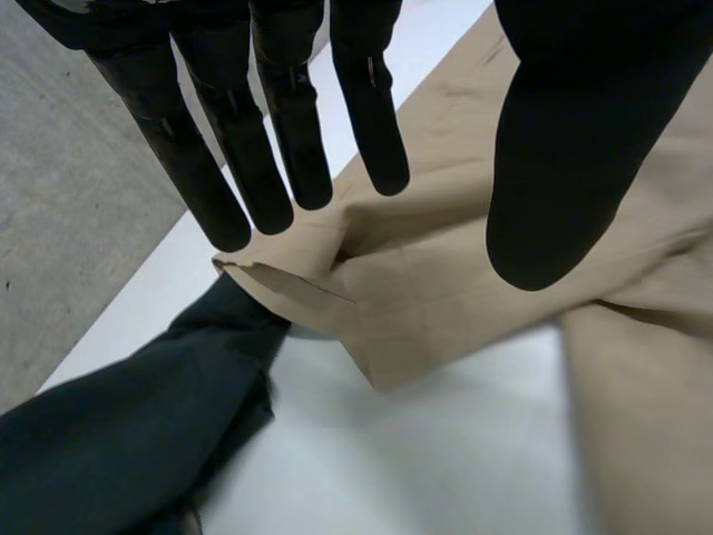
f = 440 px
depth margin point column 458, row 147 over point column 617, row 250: 11.8 centimeters
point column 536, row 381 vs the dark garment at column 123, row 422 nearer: Point column 536, row 381
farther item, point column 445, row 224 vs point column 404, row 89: Point column 404, row 89
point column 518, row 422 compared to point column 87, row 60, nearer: Point column 518, row 422
